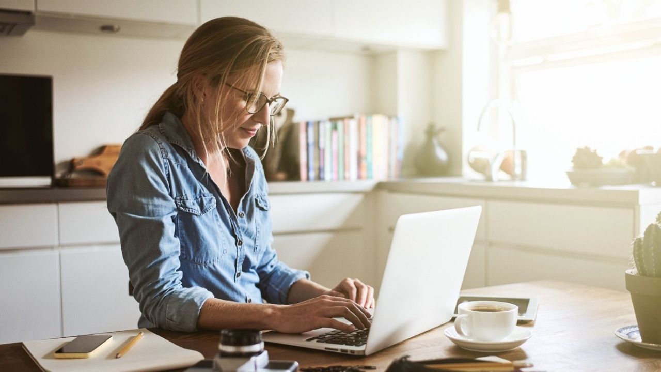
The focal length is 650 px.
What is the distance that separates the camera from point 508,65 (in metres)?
3.66

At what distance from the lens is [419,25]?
352 centimetres

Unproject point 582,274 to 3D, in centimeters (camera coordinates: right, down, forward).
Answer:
(94, 33, 244)

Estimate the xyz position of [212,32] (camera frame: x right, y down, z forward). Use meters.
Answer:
(-0.25, -0.32, 1.36)

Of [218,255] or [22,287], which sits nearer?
[218,255]

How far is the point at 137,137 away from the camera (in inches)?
51.9

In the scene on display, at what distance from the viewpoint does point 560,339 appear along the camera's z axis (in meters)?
1.07

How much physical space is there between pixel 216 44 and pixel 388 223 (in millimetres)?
2169

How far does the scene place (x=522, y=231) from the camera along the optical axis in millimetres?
2680

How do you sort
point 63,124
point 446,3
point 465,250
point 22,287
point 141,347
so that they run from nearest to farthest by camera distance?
point 141,347, point 465,250, point 22,287, point 63,124, point 446,3

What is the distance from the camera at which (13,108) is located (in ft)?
9.35

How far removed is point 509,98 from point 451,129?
37 centimetres

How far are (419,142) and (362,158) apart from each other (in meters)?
0.47

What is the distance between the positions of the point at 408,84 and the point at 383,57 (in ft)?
0.77

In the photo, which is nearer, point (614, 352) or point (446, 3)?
point (614, 352)

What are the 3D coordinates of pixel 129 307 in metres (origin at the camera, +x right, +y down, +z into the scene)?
(-0.85, 0.51, 2.74)

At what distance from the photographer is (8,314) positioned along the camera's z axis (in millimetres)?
2518

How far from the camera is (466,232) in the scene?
3.83ft

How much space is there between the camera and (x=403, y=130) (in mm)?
3750

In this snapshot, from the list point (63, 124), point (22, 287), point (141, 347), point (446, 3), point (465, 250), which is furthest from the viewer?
point (446, 3)

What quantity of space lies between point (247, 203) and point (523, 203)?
1.51 m

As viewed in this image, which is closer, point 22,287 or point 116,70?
point 22,287

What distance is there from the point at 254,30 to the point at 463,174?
7.86 ft
